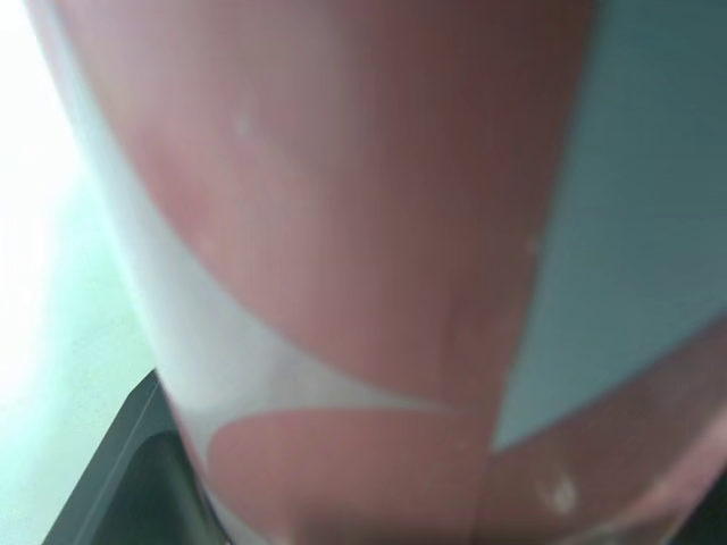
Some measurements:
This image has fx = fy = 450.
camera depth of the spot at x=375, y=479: 6.0 centimeters
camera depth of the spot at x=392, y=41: 6.5 centimeters
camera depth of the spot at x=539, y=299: 7.5 centimeters
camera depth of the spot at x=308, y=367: 7.0 centimeters
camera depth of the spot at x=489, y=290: 7.4 centimeters
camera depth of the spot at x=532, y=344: 7.6 centimeters
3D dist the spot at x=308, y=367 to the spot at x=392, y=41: 5.1 centimeters
